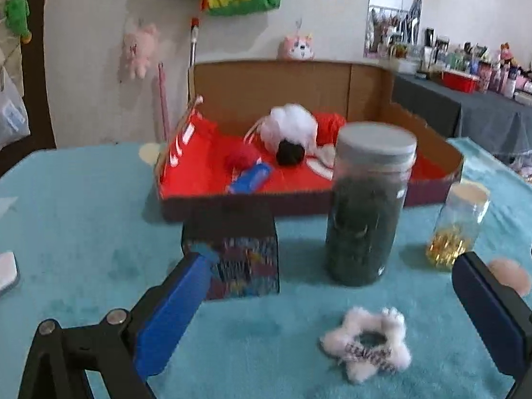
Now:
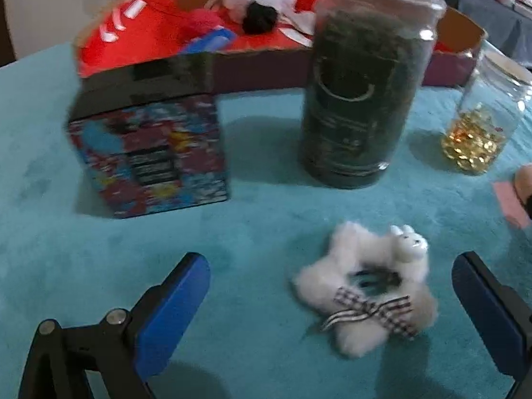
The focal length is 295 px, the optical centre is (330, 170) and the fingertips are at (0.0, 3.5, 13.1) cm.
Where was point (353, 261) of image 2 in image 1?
[356, 328]
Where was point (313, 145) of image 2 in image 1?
[332, 259]
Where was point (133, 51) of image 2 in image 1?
[192, 176]
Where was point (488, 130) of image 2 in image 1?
[455, 241]
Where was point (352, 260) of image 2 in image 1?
[356, 328]
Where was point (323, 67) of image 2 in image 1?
[338, 216]
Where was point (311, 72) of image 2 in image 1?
[331, 211]
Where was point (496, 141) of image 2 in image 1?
[462, 248]
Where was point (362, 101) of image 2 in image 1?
[361, 235]
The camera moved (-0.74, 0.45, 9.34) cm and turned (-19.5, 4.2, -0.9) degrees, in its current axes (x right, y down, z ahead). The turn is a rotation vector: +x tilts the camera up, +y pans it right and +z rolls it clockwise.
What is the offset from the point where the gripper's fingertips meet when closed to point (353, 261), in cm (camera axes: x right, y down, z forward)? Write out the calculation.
In image 1: (356, 328)
Lens distortion: too large to triangulate
Depth by eye ≈ 12.4 cm
Right of the camera ≈ 1.0 cm
Down from the camera ≈ 4.0 cm
From the fingertips = (right, down, depth) - fingertips = (1.0, 4.0, 12.4) - (0.0, 3.5, 13.1) = (1.0, 0.5, -0.7) cm
If I closed now, would that point be between the fingertips? yes
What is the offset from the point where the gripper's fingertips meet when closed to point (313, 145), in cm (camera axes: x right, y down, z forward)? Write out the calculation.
In image 1: (332, 259)
Lens distortion: too large to triangulate
Depth by eye ≈ 15.7 cm
Right of the camera = (x - centre x) * depth / focal length = (313 - 330) * 15.7 / 295 = -0.9 cm
Down from the camera = (y - centre y) * depth / focal length = (145 - 170) * 15.7 / 295 = -1.3 cm
From the fingertips = (right, down, depth) - fingertips = (-0.9, -1.3, 15.7) - (0.0, 3.5, 13.1) = (-0.9, -4.8, 2.6) cm
If I closed now, would that point be between the fingertips? no
